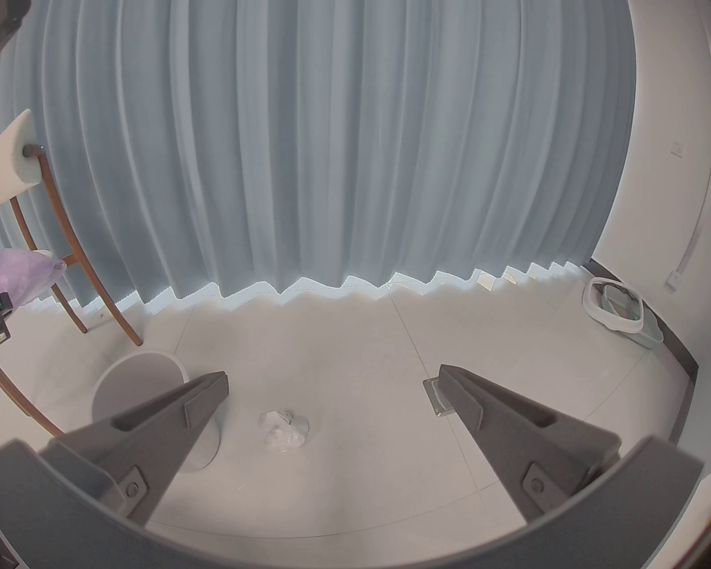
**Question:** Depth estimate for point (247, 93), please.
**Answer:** about 18.7 in

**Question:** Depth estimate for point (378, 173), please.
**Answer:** about 26.8 in

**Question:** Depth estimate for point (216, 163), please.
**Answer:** about 21.7 in

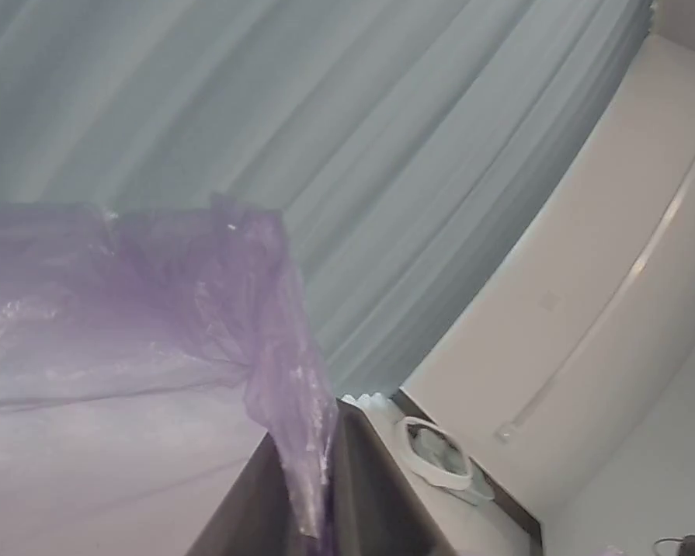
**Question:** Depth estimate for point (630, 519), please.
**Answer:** about 45.5 in

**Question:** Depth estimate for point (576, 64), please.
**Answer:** about 46.4 in

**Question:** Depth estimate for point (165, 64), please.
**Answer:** about 16.1 in

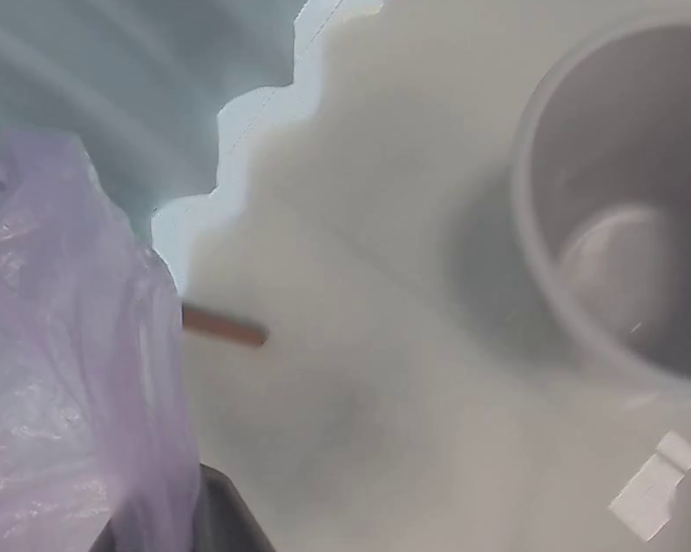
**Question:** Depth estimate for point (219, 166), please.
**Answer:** about 25.9 in

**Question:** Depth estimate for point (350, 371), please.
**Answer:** about 21.2 in

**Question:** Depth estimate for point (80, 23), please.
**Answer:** about 16.6 in

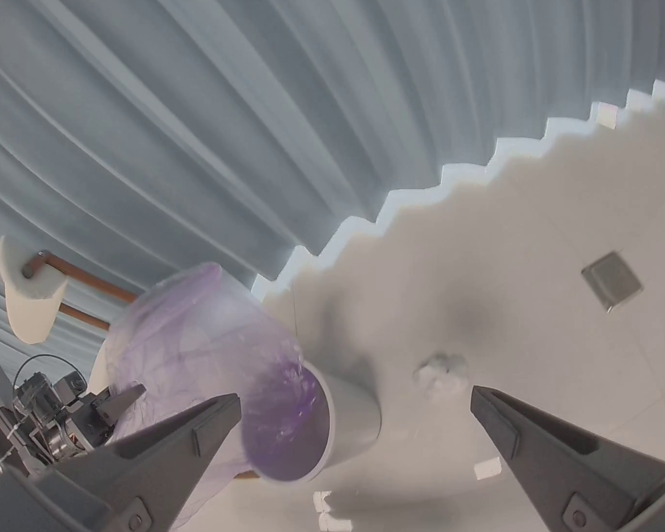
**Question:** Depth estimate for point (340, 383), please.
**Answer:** about 17.7 in

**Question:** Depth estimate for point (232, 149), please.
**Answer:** about 22.1 in

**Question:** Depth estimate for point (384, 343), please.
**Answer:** about 23.9 in

